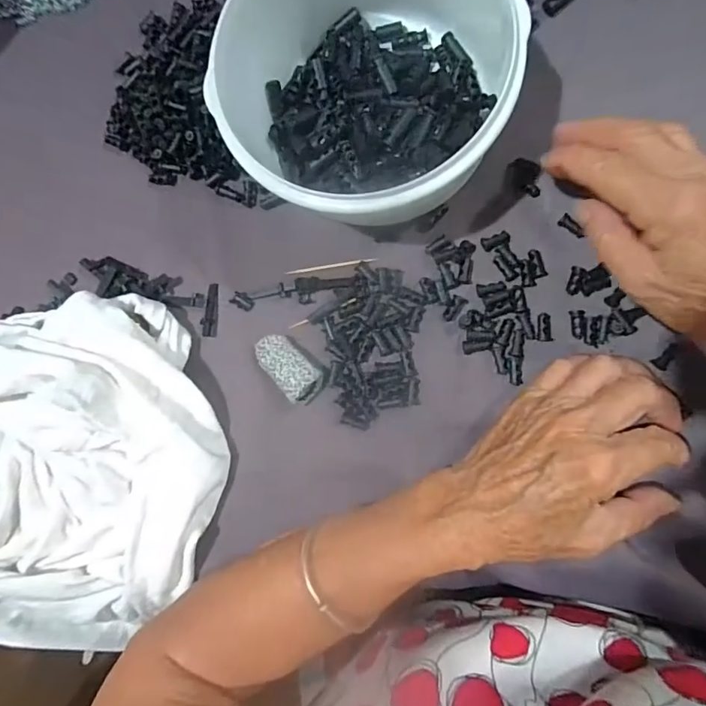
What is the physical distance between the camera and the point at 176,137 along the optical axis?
32.7cm

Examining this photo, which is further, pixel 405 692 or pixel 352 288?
pixel 352 288

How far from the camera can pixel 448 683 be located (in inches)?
10.20

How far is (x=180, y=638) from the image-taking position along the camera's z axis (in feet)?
0.912

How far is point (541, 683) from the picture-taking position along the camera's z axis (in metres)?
0.267

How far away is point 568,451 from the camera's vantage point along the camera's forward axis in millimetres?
226

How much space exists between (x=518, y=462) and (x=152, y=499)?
0.697 feet

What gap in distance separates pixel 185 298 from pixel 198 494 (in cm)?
12.7

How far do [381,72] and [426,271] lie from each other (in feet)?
0.406

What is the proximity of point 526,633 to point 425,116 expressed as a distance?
30.2 centimetres

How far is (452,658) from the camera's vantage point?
0.269 m

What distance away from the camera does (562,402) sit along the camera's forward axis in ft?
0.805

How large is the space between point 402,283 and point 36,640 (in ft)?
1.116

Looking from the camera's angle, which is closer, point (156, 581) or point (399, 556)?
point (399, 556)

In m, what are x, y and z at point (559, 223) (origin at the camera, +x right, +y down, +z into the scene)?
(0.126, -0.080, 0.286)

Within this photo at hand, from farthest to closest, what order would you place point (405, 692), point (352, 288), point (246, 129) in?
point (352, 288)
point (246, 129)
point (405, 692)

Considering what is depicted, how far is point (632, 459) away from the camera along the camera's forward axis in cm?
22.5

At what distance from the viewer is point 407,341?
0.992 feet

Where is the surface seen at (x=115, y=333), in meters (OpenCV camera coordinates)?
(-0.144, -0.013, 0.306)

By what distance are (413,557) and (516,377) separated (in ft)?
0.383

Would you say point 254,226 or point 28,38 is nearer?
point 254,226

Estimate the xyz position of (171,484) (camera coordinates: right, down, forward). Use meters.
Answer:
(-0.106, 0.076, 0.301)

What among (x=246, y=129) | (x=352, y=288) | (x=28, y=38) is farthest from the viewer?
(x=28, y=38)
